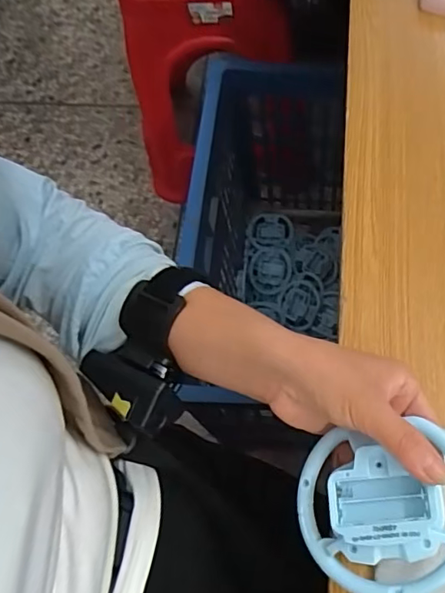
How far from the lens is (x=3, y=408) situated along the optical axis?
0.24 metres

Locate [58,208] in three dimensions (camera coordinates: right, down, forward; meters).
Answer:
(-0.097, -0.054, 0.363)

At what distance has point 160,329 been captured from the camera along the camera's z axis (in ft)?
1.08

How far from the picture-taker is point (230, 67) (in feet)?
3.04

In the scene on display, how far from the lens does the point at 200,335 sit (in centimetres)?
31.7

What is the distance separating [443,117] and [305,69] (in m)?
0.56

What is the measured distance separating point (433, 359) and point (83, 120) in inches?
52.18

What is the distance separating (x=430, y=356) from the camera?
34.8 centimetres

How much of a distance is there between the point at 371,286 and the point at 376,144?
142 millimetres

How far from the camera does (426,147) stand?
43.0 centimetres

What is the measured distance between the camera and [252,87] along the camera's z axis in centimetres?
97.5

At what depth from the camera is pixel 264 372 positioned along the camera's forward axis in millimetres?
297

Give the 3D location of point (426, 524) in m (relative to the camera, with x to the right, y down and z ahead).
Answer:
(0.111, 0.123, 0.250)

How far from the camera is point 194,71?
142.6cm

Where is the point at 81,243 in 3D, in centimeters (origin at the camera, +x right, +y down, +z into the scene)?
(-8.0, -3.1, 35.0)

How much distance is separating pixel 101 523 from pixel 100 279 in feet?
0.48
